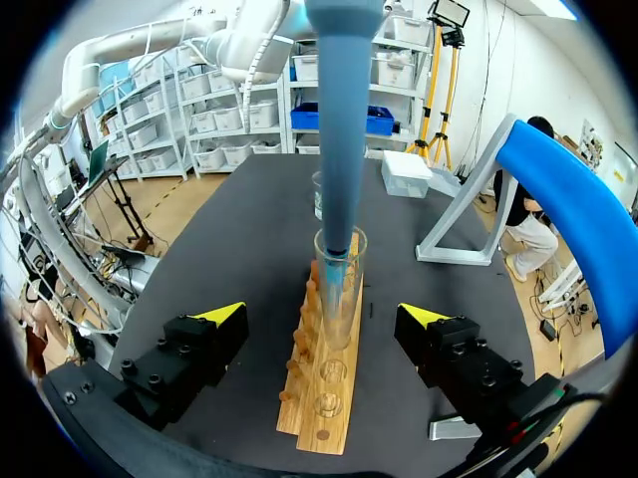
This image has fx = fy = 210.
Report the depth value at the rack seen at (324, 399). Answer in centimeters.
12 cm

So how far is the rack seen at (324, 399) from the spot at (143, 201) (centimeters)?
288 cm

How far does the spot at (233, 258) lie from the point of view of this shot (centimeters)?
34 cm

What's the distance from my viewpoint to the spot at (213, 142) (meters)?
2.11 m

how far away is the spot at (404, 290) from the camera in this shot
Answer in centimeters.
29 cm

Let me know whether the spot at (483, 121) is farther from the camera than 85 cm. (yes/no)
yes

